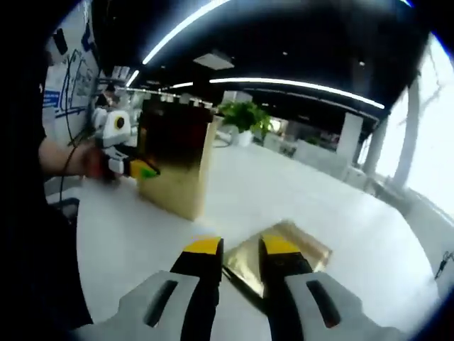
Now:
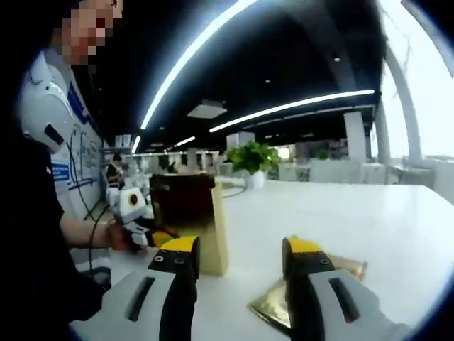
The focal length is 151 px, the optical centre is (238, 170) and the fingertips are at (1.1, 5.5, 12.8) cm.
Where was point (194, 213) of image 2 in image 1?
[181, 149]
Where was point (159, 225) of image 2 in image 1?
[140, 154]
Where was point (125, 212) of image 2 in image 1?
[108, 134]
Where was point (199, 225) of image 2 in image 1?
[183, 164]
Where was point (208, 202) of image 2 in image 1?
[200, 138]
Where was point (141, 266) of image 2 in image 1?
[112, 198]
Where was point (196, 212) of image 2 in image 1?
[184, 147]
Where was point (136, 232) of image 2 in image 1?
[114, 158]
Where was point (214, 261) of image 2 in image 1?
[188, 206]
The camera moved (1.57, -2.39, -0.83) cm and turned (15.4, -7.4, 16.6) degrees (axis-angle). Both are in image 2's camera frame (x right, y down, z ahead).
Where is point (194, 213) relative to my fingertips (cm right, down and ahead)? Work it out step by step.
Same point in image 1: (181, 149)
Lens distortion: too large to triangulate
Estimated depth ≈ 21.0 cm
Right of the camera ≈ -6.6 cm
Down from the camera ≈ 6.3 cm
From the fingertips = (right, down, depth) - fingertips = (-6.6, 6.3, 21.0) - (1.1, 5.5, 12.8) = (-7.7, 0.8, 8.2) cm
Would closing now pinch that exact spot? no
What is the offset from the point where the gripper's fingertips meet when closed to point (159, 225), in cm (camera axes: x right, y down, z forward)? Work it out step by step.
Same point in image 1: (140, 154)
Lens distortion: too large to triangulate
Estimated depth ≈ 23.0 cm
Right of the camera ≈ -14.2 cm
Down from the camera ≈ 9.8 cm
From the fingertips = (right, down, depth) - fingertips = (-14.2, 9.8, 23.0) - (1.1, 5.5, 12.8) = (-15.3, 4.3, 10.2) cm
Would closing now pinch that exact spot? no
